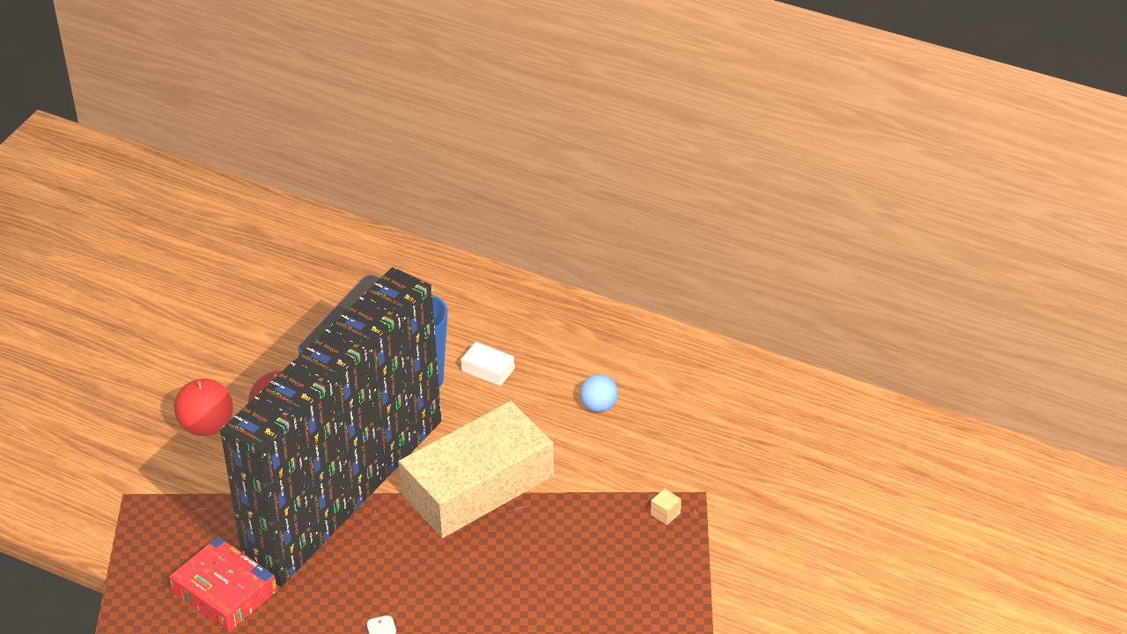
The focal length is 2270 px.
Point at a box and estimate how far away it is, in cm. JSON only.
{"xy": [334, 424], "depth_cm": 235.4}
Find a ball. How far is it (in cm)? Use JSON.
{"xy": [599, 393], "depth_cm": 254.2}
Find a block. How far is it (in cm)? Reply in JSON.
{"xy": [666, 506], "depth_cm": 243.6}
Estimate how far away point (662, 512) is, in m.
2.441
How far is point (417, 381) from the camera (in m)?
2.476
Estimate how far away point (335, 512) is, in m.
2.430
